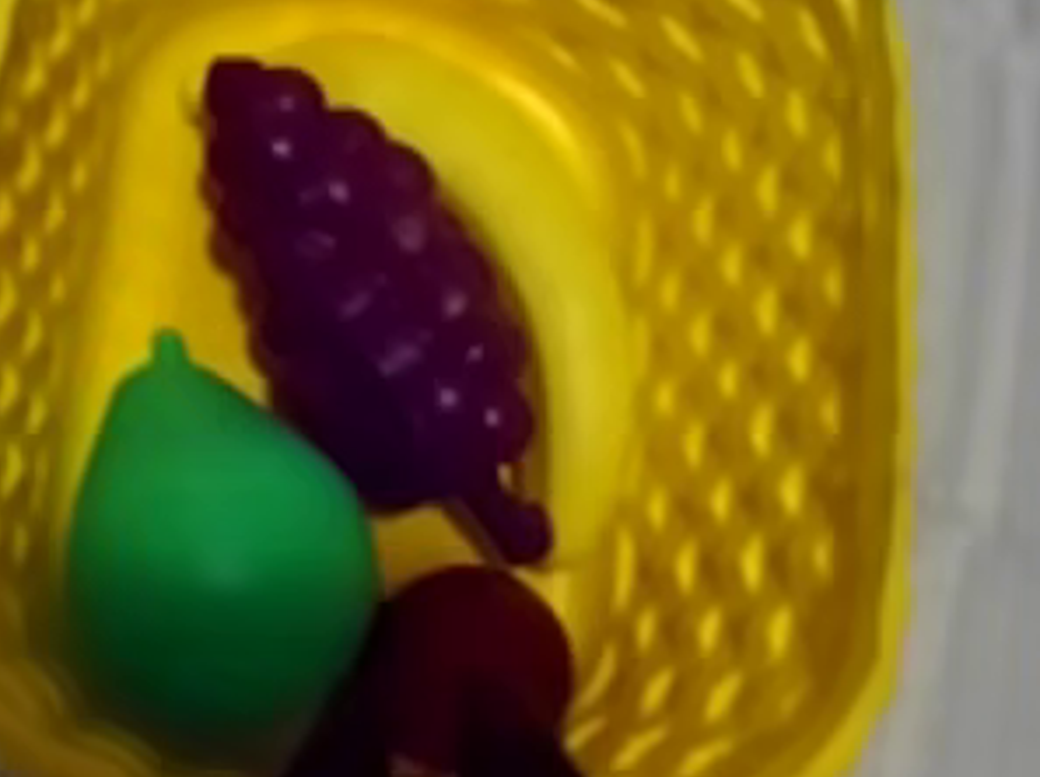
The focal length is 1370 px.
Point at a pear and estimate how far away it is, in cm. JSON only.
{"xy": [225, 586], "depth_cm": 24.9}
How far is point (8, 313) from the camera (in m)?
0.243
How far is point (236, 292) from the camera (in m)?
0.313
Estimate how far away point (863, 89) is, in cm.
27.4
